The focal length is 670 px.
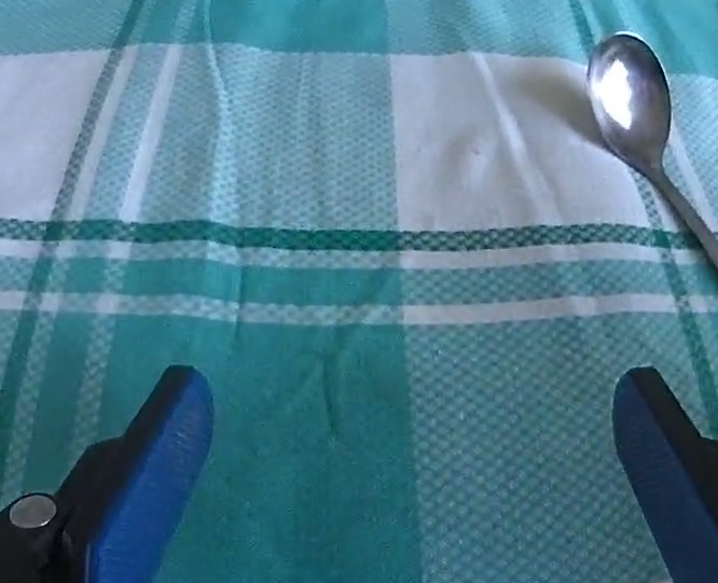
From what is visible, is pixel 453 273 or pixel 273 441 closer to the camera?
pixel 273 441

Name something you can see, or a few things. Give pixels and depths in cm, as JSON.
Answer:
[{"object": "metal spoon", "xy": [643, 125], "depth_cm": 19.2}, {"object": "tablecloth", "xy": [2, 94], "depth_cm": 19.6}]

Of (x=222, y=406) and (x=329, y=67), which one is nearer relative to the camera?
(x=222, y=406)

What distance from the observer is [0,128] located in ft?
0.616

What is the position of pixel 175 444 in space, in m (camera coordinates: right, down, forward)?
(-0.030, 0.025, 0.104)

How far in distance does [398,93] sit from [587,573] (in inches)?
5.91

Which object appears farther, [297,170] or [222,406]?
[297,170]

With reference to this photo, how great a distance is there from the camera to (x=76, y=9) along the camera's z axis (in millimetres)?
220

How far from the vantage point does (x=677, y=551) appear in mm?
84

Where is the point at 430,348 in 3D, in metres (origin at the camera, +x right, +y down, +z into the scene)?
(0.017, 0.014, 0.159)

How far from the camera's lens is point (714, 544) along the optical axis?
0.072 metres

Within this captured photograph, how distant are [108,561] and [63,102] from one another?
164 mm

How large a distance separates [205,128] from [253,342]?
0.071 metres

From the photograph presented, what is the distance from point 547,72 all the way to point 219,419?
157mm

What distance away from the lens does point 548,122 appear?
201 mm

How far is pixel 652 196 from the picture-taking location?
0.190m

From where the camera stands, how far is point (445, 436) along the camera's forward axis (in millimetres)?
147

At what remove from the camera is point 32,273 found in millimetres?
162
